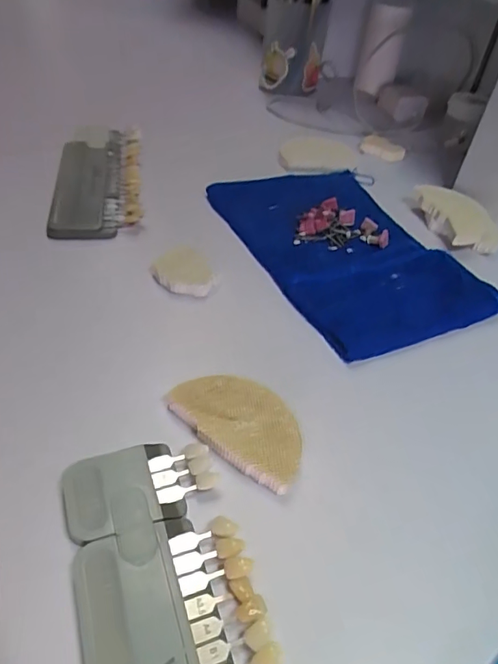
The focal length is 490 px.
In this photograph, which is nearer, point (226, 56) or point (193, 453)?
point (193, 453)

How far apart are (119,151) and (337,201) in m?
0.210

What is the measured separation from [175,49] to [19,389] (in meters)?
0.764

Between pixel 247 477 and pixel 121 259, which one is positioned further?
pixel 121 259

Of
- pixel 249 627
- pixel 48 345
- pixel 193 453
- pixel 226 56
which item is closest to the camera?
pixel 249 627

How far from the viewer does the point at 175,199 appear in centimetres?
61.3

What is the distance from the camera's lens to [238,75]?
1020mm

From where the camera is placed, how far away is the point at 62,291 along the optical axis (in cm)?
55.7

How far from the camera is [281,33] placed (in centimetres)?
60.4

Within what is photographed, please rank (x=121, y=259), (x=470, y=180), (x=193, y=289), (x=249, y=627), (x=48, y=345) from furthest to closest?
(x=48, y=345) > (x=121, y=259) > (x=470, y=180) > (x=193, y=289) > (x=249, y=627)

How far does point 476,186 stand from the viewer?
0.448m

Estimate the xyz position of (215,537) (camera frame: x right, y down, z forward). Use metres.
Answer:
(-0.014, 0.087, 0.210)

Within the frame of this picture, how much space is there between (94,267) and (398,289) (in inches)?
13.00

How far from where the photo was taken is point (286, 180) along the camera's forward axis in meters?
0.450

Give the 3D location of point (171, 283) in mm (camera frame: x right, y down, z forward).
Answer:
(-51, -32, 330)

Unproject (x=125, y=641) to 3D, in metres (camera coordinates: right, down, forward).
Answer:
(-0.045, 0.112, 0.179)

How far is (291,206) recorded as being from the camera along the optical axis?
415mm

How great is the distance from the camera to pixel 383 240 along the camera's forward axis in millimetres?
388

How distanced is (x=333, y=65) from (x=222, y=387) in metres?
0.574

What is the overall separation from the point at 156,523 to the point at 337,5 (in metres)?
0.614

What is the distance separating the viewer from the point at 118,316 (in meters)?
0.578

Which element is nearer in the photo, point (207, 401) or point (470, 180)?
point (207, 401)

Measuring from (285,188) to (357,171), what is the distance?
9.5 centimetres
